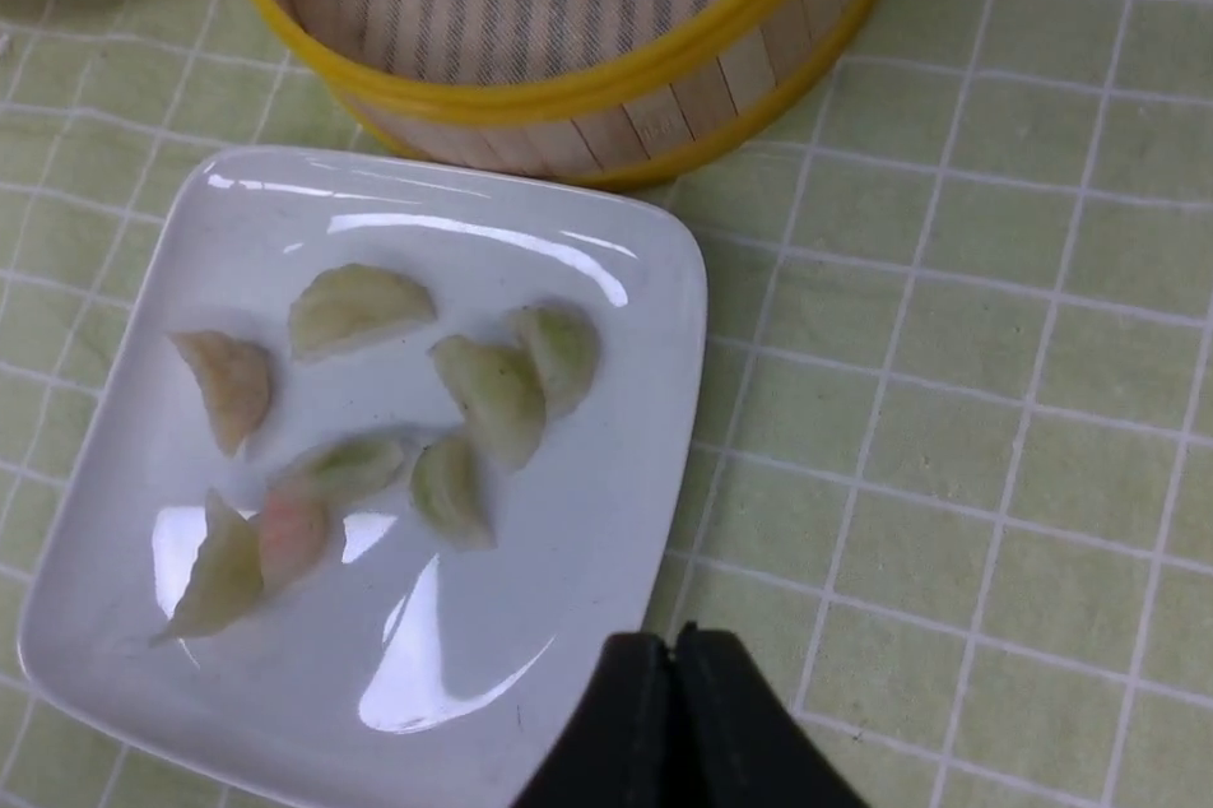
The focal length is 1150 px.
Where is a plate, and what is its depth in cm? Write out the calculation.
Position in the image: (372, 702)
Opposite edges: (272, 797), (480, 173)
Size in the image = sqrt((480 - 272)**2 + (797 - 173)**2) = 658 px
Real size ~ 23.9 cm
Distance from the camera = focal length * real size / size in the image = 1150 * 23.9 / 658 = 41.8 cm
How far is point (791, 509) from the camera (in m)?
0.40
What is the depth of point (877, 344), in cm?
40.6
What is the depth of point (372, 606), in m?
0.42
